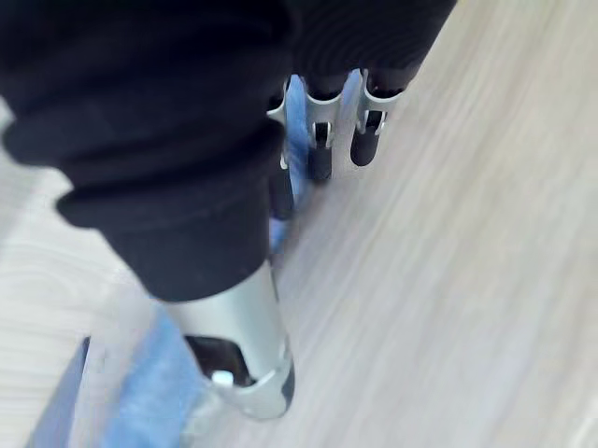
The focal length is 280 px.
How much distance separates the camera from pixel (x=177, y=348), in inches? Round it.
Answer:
6 in.
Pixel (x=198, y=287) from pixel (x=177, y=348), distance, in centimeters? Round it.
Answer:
12 cm.
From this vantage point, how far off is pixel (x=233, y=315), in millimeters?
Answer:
62 mm.
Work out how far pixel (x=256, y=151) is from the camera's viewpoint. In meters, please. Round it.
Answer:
0.05 m.
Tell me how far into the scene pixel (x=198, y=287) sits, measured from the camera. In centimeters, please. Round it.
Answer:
6 cm.
